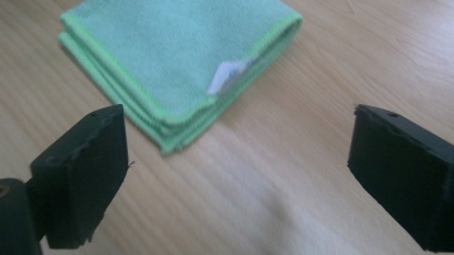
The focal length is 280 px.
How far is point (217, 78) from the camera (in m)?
0.165
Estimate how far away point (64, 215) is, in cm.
6.4
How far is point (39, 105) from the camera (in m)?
0.172
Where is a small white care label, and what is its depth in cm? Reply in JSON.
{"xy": [230, 70], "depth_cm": 16.6}
